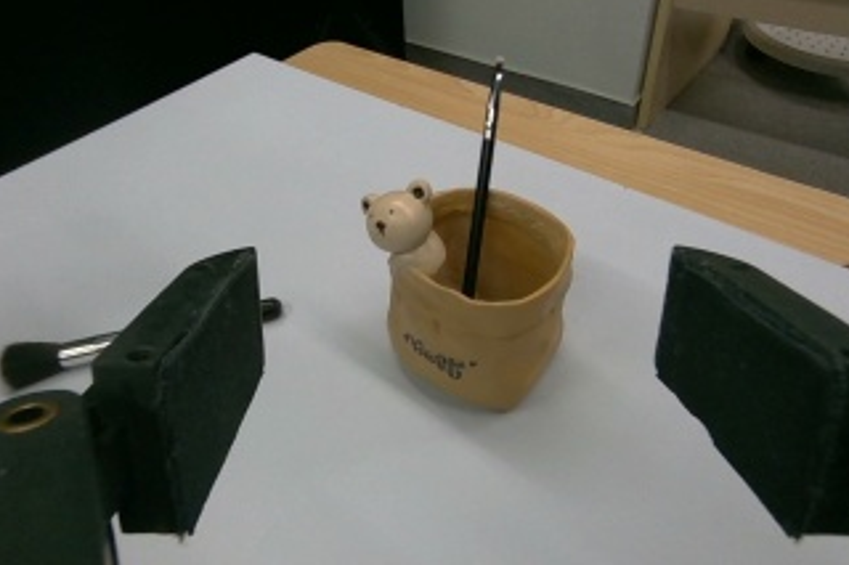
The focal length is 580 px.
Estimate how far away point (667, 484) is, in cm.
23.8
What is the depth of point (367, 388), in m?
0.285
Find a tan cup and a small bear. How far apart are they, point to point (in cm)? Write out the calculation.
Tan cup: pixel (476, 346), depth ≈ 23.5 cm
Small bear: pixel (396, 210), depth ≈ 22.5 cm
Gap across the image ≈ 6.3 cm
Depth gap = 23.5 − 22.5 = 1.0 cm
Total distance = √(gap across the image² + depth gap²) = √(6.3² + 1.0²) = 6.4 cm
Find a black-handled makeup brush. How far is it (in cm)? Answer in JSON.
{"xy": [33, 359], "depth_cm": 30.0}
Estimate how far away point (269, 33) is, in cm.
135.7
